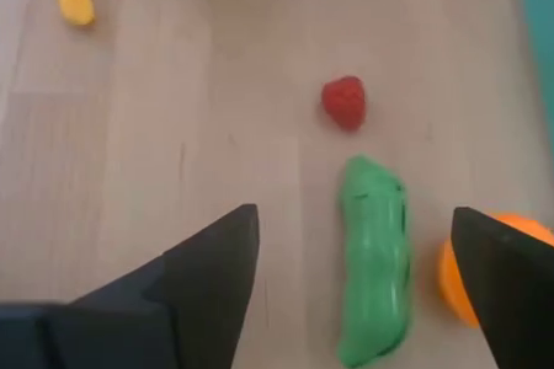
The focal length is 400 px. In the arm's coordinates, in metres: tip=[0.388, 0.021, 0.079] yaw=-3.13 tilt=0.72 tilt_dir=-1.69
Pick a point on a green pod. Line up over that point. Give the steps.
Green pod: pixel (377, 300)
Spot straight below the gripper: (322, 266)
Gap right in the image ~ 0.020 m
Gap up in the image ~ -0.016 m
Image right, in the arm's axes = (cos(yaw), sin(yaw)) = (cos(-3.13), sin(-3.13)) = (-1.000, -0.012)
Image up, in the arm's axes = (-sin(yaw), cos(yaw)) = (0.012, -1.000)
Move = gap right * image right + gap up * image up = 0.020 * (-1.000, -0.012) + (-0.016) * (0.012, -1.000) = (-0.020, 0.016) m
New position = tip + move = (0.388, 0.021) + (-0.020, 0.016) = (0.368, 0.037) m
Length of the move = sqrt((-0.020)**2 + 0.016**2) = 0.026 m
Lined up to begin with (within 0.02 m)? 0.026 >= 0.02, so no
